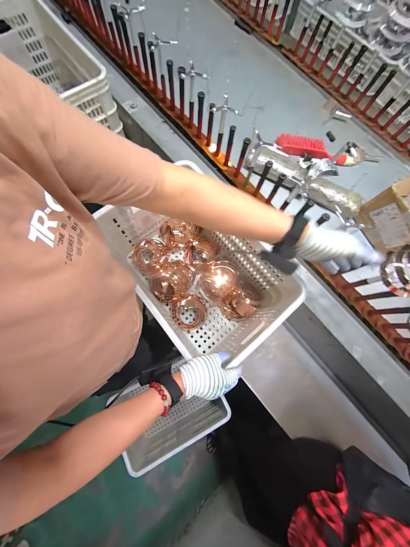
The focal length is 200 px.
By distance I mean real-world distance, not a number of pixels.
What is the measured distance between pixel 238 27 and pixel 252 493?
196.4 cm

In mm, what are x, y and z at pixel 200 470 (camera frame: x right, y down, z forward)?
(-22, 1013, 1034)

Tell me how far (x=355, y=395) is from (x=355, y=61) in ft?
3.961

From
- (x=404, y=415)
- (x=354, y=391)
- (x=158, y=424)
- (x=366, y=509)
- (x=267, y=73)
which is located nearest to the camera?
(x=366, y=509)

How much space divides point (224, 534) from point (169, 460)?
1.248 feet

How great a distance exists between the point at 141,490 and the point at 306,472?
83.9 centimetres

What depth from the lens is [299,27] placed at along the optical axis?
0.902 meters

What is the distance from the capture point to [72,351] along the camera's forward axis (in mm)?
223

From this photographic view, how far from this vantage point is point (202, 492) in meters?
0.990

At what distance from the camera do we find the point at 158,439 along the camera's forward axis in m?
1.020

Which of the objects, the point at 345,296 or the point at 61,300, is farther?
the point at 345,296

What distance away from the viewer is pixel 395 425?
1.945 ft

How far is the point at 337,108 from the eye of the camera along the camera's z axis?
811 mm

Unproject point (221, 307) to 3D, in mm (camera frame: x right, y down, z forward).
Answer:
(62, 125, 746)

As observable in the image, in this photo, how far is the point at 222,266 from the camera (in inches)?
28.35

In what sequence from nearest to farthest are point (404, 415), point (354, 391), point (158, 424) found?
1. point (404, 415)
2. point (354, 391)
3. point (158, 424)

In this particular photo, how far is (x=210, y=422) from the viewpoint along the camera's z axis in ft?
3.164

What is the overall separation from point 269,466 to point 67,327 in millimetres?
905

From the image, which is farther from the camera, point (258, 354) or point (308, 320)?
point (258, 354)

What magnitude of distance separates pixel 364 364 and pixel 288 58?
1.248 meters

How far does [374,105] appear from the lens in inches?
32.14

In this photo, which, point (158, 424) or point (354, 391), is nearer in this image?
point (354, 391)

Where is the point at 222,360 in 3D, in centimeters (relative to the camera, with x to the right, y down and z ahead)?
(4.1, 20.0, 46.3)
